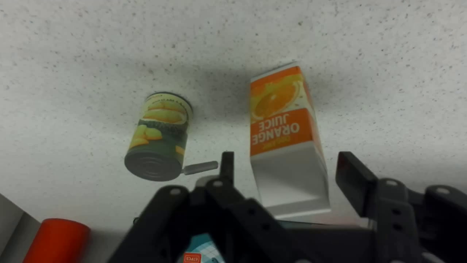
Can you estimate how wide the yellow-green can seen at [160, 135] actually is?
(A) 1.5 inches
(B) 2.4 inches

A

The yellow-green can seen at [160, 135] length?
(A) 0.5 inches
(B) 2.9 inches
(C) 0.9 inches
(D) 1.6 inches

B

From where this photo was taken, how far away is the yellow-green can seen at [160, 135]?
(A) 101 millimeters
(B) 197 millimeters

B

